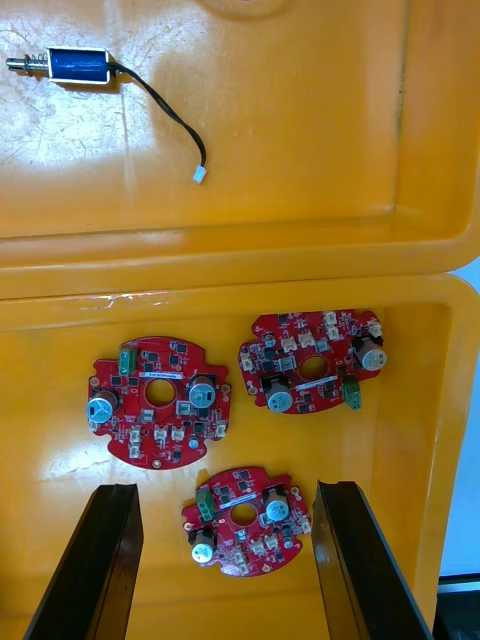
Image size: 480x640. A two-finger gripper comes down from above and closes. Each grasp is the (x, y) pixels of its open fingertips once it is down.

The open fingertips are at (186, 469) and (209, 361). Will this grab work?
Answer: Yes

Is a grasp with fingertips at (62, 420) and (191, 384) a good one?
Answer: No

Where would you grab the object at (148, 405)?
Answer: [[111, 457], [142, 341]]

